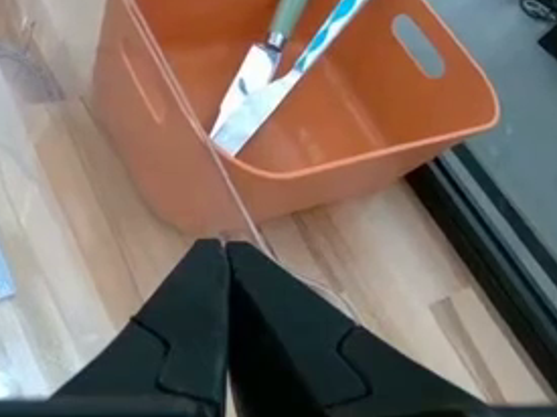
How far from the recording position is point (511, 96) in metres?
2.40

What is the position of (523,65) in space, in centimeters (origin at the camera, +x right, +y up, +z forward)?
(88.1, 53.0, 256.9)

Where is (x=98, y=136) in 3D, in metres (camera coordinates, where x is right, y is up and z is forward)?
(-0.095, 0.038, 0.337)

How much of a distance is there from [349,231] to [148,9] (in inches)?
6.67

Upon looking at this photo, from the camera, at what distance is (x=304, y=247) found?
0.37 metres

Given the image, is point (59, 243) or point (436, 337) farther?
point (436, 337)

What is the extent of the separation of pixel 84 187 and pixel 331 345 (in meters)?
0.27

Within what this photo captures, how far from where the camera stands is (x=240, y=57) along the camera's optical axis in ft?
1.34

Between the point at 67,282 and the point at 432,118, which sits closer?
the point at 67,282

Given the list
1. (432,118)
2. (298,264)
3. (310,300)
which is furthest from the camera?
(432,118)

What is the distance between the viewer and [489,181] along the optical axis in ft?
6.78

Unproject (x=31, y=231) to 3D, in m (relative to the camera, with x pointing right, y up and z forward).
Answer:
(-0.113, -0.011, 0.290)

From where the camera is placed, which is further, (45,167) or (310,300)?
(45,167)

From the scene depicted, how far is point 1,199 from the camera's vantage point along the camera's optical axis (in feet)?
0.95

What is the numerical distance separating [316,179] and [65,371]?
135mm

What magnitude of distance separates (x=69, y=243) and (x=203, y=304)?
0.765ft

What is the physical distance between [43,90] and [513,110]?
2.23 m

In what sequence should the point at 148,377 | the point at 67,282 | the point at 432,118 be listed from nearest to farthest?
the point at 148,377
the point at 67,282
the point at 432,118

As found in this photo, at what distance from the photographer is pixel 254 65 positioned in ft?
1.22

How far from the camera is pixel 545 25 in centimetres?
285.6

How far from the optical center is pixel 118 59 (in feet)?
0.98

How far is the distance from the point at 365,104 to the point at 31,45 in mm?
218

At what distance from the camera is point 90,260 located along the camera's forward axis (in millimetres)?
298
